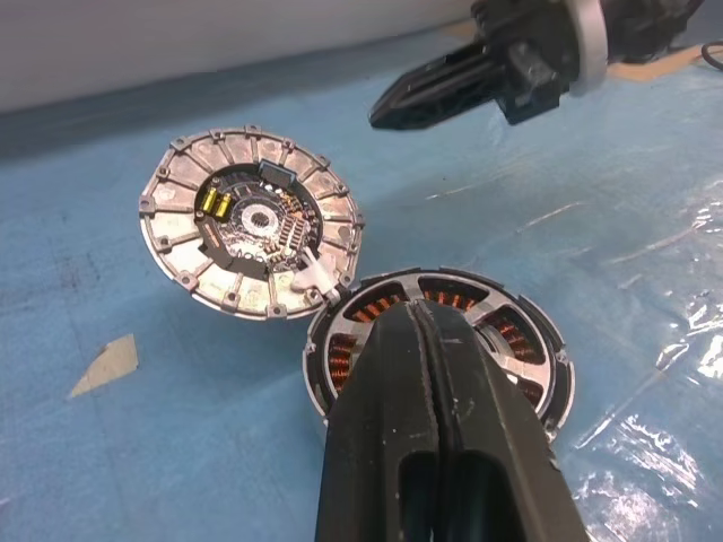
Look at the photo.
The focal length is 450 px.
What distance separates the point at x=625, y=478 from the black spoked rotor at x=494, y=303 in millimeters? 79 mm
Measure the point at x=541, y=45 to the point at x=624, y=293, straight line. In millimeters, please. 135 mm
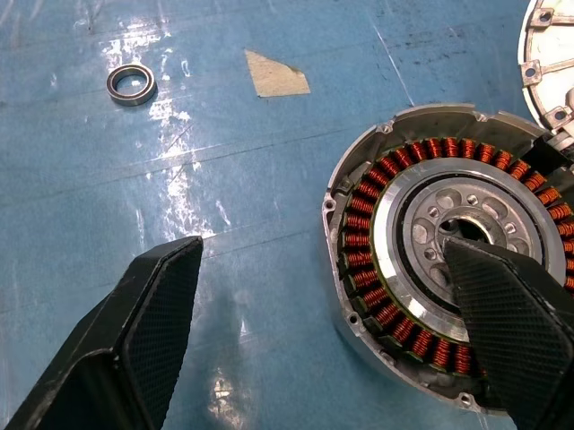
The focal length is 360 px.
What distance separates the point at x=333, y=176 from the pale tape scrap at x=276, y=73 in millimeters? 79 mm
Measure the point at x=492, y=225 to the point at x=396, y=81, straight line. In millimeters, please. 92 mm
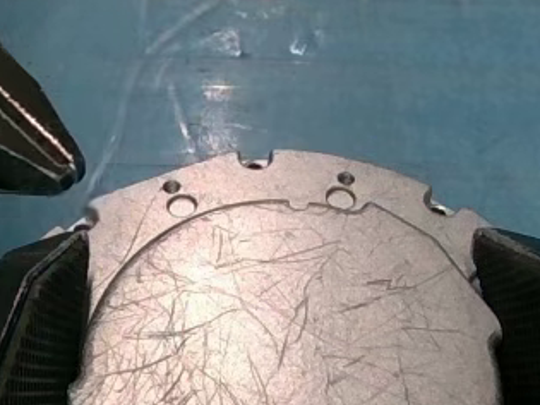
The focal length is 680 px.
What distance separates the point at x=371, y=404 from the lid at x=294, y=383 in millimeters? 9 mm
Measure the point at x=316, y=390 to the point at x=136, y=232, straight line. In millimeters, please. 36 mm
